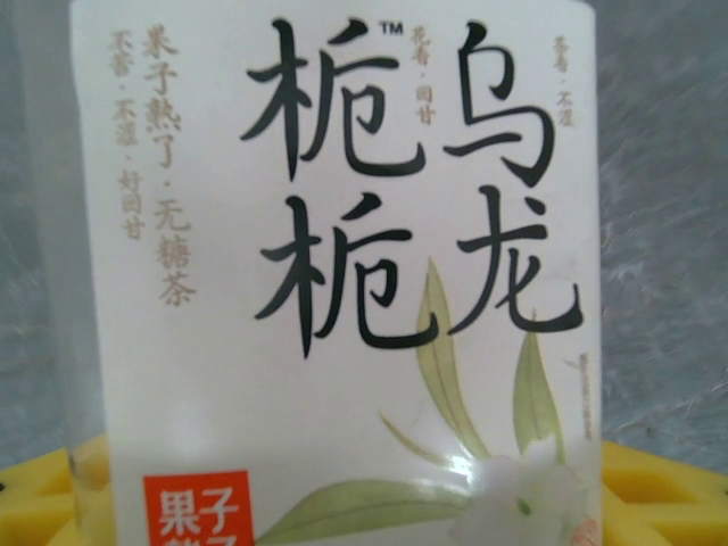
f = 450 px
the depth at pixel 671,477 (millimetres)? It's roughly 65 millimetres from the lens.
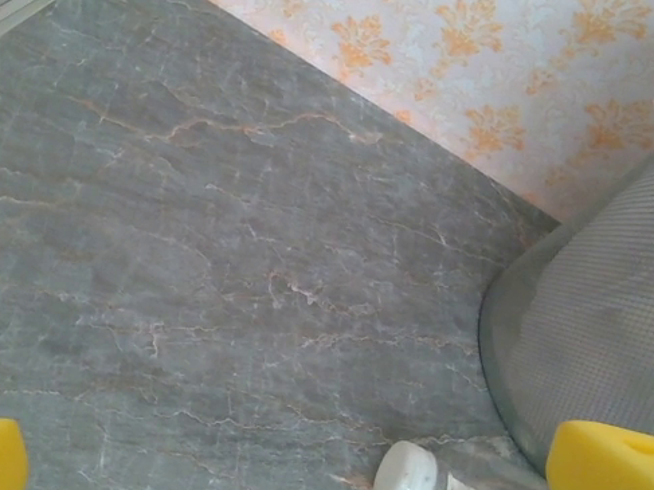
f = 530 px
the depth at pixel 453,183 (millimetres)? It's roughly 484 millimetres from the lens.
